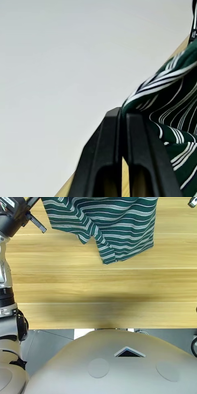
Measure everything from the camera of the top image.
- How much more depth does the point at (1, 59) have than the point at (133, 124)? Use a full sentence.
- The point at (1, 59) is farther from the camera than the point at (133, 124) by 435 mm.
- Between the point at (182, 98) and the point at (5, 79), what's the distance? Use a full sentence.
- A string stretched from the point at (182, 98) to the point at (5, 79) would measure 579 mm.
- Give the 3D distance separating the point at (91, 95) and the point at (102, 25). Use a full sentence.
- Measured in 3D, the distance from the point at (91, 95) to the point at (102, 25) is 325 mm.
- the depth at the point at (19, 178)? Use a full sentence.
- The distance between the lens and the point at (19, 178) is 512 mm.
- If you measured straight from the point at (133, 124) to the point at (19, 178) with a ruler, what would you get? Use a full sentence.
- The real-world distance between the point at (133, 124) and the point at (19, 178) is approximately 634 mm.
